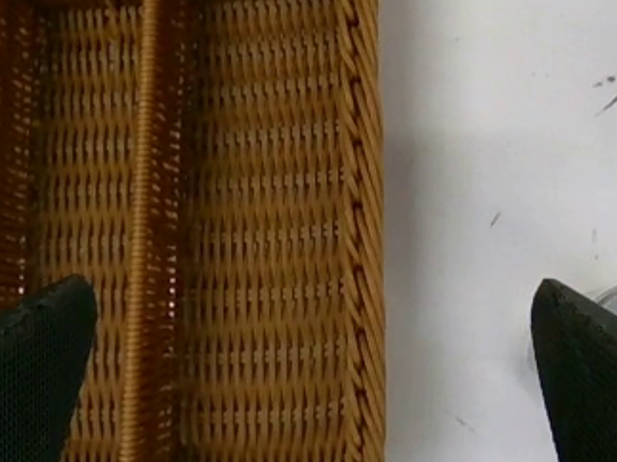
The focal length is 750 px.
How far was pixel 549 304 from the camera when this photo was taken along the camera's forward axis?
133mm

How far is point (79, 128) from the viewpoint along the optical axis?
15.57 inches

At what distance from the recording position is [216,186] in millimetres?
377

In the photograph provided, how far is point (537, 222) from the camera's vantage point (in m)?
0.35

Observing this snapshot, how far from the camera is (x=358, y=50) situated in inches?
12.50

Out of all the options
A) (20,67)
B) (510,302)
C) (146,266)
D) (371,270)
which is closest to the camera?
(371,270)

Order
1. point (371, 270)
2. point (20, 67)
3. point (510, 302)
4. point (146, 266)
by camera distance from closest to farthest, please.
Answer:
point (371, 270) → point (146, 266) → point (510, 302) → point (20, 67)

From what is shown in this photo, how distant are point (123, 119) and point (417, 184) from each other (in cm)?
15.6

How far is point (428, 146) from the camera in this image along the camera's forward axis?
36.9cm

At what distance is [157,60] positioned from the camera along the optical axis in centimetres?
34.3

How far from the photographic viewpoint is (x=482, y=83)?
368 mm

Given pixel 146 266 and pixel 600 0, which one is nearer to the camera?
pixel 146 266

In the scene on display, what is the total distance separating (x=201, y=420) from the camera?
365 millimetres

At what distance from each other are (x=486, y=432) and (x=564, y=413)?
0.24 m

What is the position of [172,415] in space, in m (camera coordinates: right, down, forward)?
(-0.063, 0.086, 0.359)

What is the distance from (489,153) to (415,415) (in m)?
0.13

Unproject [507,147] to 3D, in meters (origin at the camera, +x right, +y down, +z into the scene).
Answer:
(0.097, -0.041, 0.362)

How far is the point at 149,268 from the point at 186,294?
41 millimetres

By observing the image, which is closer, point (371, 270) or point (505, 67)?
point (371, 270)

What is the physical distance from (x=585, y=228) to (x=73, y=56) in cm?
27.7

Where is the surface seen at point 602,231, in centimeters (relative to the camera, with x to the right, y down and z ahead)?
(13.9, 0.0, 34.9)

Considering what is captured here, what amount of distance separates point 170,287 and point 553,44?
0.22 metres

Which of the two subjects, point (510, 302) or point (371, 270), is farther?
point (510, 302)
